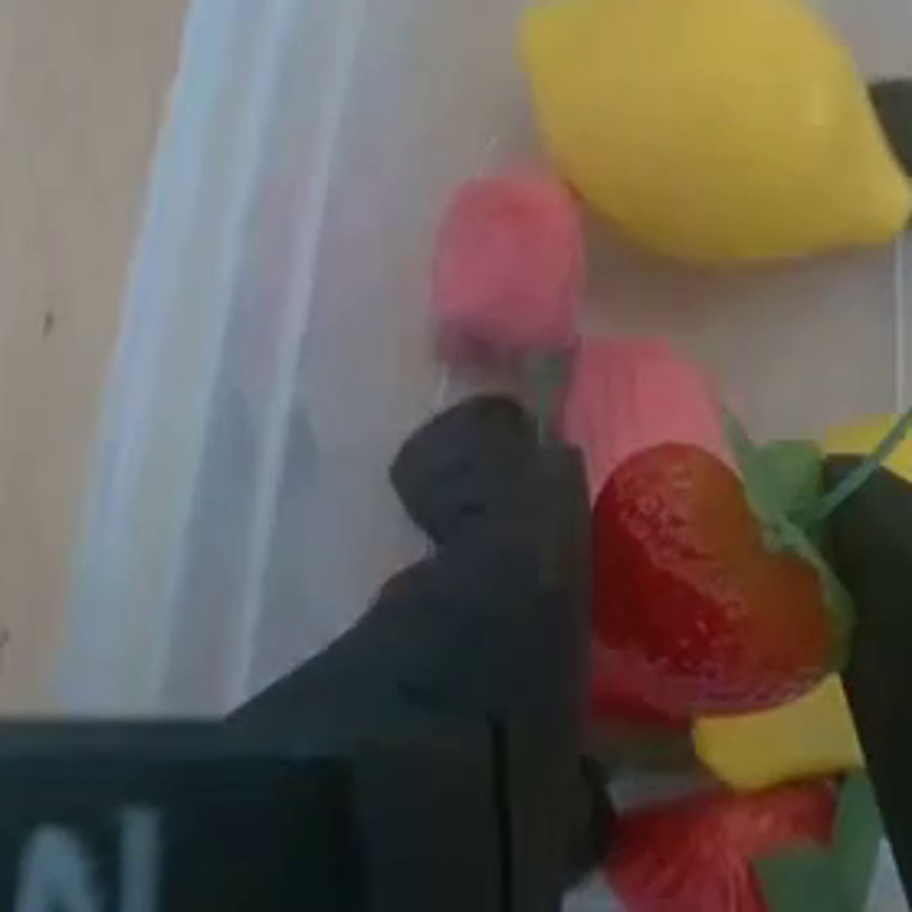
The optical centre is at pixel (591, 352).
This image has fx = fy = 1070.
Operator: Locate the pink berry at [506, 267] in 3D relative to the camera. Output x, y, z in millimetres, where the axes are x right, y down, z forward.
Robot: (-11, -11, 153)
